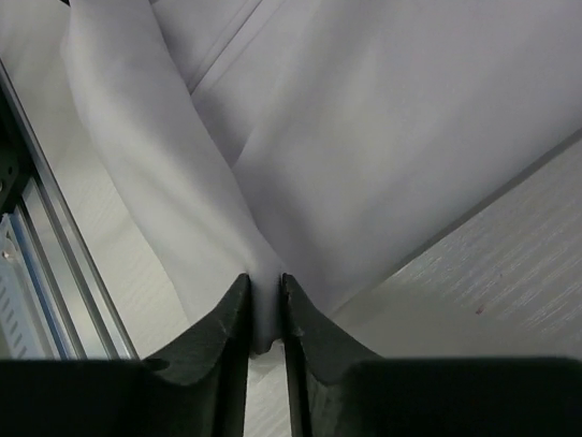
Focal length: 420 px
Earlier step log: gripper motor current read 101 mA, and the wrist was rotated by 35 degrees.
Find the distance between the surface at (452,125) and the camera. No need to be exact. Answer: 14 cm
Seen from the camera, which is farther off, the surface at (311,234) or the surface at (86,217)? Answer: the surface at (86,217)
How much farther from the viewer is the spot at (391,107) than the surface at (569,221)? No need to be exact. Answer: 3 cm
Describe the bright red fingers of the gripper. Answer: The gripper's fingers are black, not bright red.
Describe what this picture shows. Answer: A black two-fingered gripper pinches part of a pale, greyish-white cloth lying on a light surface, with metal rails and a dark object along the left edge.
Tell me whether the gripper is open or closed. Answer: The gripper is closed on a fold of pale fabric.
What's the distance from my viewpoint to the surface at (300,76)? No need to be exact. Answer: 18 cm
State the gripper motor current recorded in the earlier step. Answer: 101 mA
